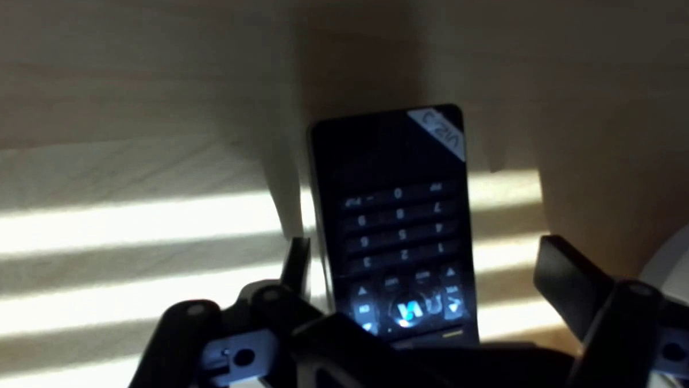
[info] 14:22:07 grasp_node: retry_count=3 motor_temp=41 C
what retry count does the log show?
the log shows a retry count of 3.
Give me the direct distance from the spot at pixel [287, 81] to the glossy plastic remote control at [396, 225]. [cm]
6.7 cm
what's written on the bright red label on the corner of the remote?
the label is whitish, not red
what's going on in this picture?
a robot gripper is positioned over a black remote lying on a wooden surface, with bright stripes of light across it.
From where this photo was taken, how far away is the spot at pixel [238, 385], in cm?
17.5 cm
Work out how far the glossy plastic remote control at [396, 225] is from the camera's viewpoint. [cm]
15.2 cm
